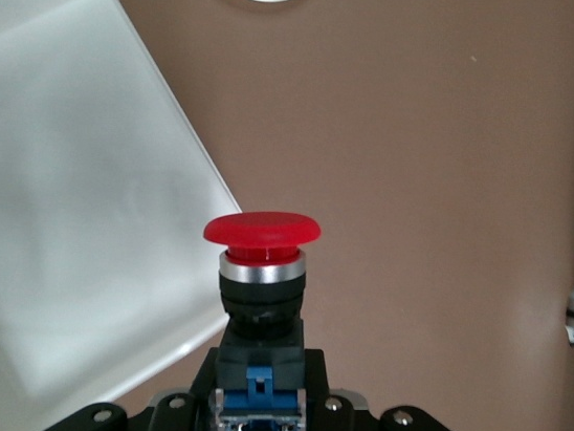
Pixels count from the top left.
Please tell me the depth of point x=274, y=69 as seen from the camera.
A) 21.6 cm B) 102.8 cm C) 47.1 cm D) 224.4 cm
C
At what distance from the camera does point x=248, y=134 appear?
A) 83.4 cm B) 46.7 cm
B
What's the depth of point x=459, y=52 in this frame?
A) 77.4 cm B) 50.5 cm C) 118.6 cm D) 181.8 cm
B
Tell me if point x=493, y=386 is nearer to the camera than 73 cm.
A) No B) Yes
B
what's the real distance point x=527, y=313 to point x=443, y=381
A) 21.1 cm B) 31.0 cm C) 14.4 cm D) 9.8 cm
C
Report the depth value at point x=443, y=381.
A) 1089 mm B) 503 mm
B
